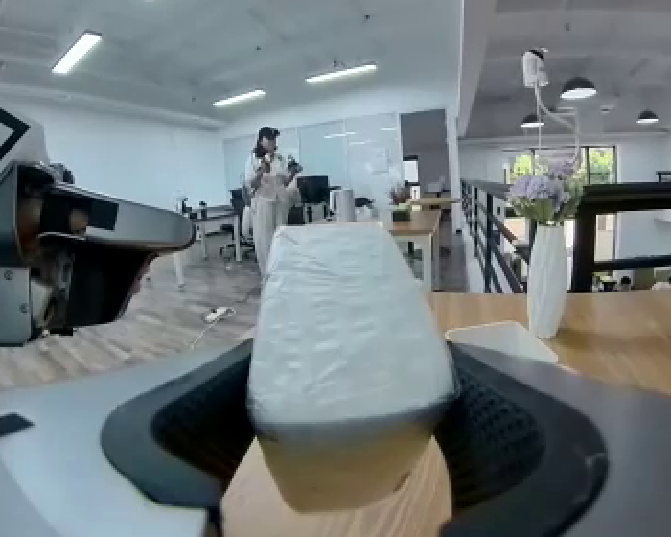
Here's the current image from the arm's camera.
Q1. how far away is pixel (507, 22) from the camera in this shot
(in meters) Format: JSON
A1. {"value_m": 2.93}

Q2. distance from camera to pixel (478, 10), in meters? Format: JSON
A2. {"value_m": 1.24}

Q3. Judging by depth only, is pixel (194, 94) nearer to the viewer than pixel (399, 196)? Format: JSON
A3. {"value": false}

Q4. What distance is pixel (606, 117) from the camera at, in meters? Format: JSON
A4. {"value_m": 3.76}

